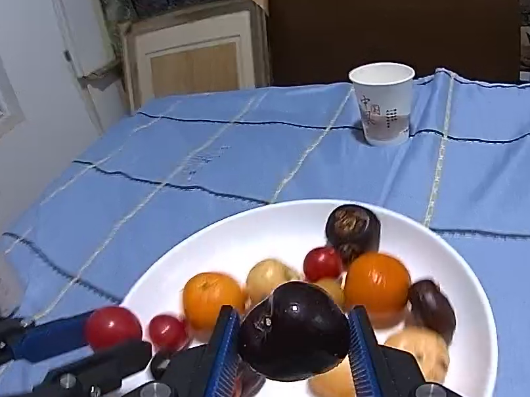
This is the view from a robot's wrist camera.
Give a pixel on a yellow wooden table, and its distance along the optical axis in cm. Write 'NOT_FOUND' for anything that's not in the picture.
NOT_FOUND
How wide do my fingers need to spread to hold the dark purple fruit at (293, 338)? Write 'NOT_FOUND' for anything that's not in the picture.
3.1cm
